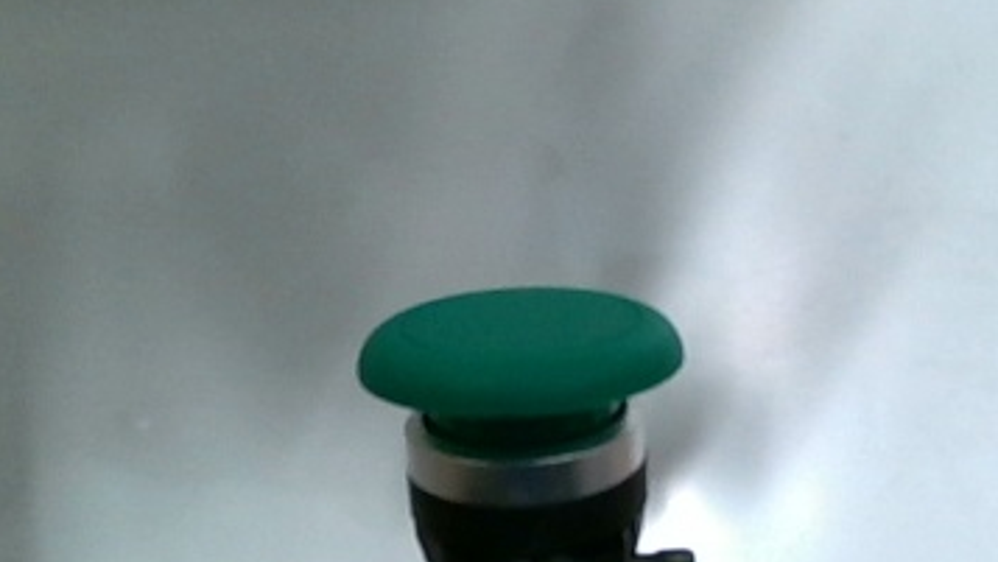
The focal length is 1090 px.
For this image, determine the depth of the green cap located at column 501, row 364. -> Roughly 5.0 in from the viewpoint.
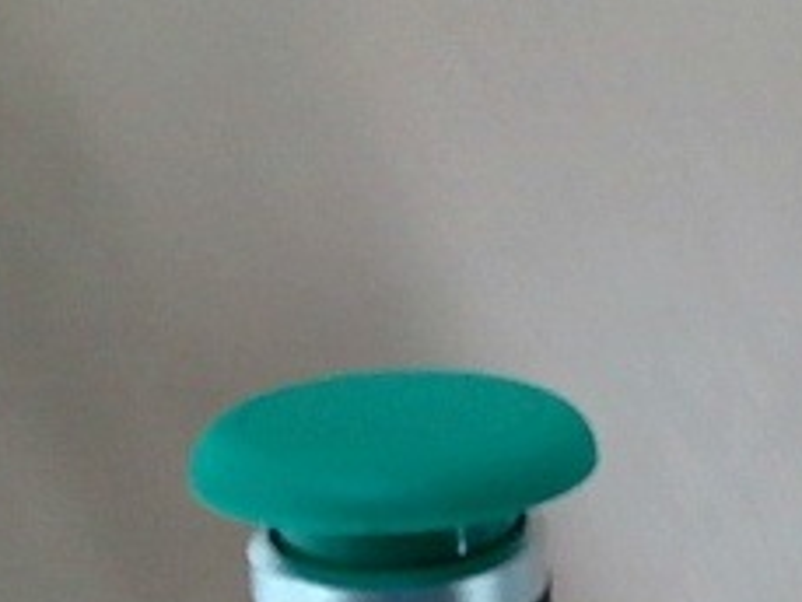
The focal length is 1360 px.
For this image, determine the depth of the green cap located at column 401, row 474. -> Roughly 5.0 in from the viewpoint.
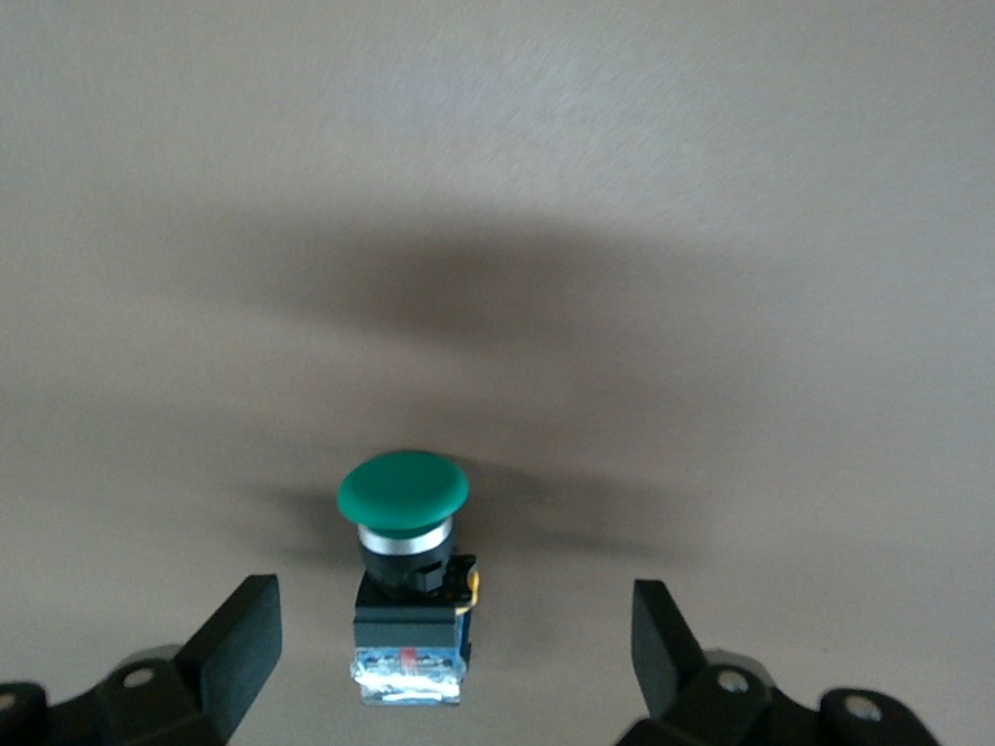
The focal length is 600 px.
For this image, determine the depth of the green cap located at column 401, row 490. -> Roughly 7.1 in from the viewpoint.
